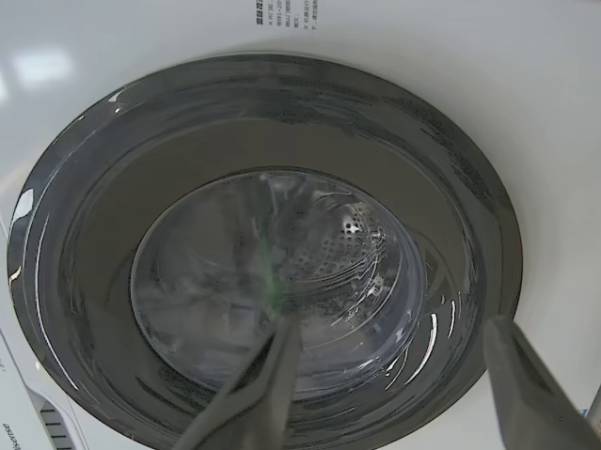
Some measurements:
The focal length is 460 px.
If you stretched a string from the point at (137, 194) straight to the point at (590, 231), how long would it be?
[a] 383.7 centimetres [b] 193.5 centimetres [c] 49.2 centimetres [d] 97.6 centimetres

c

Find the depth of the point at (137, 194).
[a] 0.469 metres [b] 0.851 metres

a

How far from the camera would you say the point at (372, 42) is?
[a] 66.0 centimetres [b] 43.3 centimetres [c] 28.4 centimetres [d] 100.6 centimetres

b

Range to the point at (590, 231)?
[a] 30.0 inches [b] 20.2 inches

b

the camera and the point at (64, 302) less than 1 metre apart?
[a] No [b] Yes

b

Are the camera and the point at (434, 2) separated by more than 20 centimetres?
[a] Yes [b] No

a

